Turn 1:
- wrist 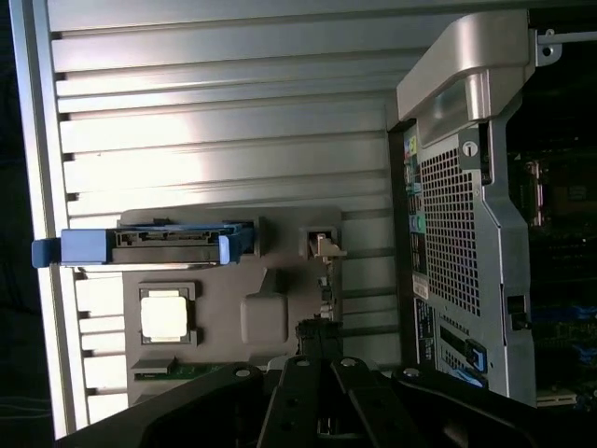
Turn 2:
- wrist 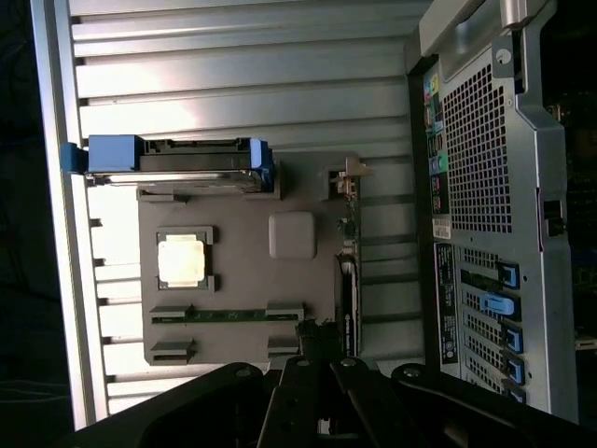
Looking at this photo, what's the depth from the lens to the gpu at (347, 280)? 29.0 cm.
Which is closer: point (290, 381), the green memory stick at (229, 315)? Point (290, 381) is closer to the camera.
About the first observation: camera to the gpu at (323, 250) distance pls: 24.6 cm.
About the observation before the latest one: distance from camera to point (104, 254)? Close to 20.9 cm.
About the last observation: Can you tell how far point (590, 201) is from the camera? Approximately 35.0 cm.
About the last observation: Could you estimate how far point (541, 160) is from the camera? I'd say 19.9 cm.
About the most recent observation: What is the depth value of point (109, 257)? About 36.7 cm.
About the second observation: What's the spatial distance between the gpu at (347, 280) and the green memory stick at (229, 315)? About 12.7 cm apart.
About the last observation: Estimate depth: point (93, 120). Somewhere near 36.2 cm.
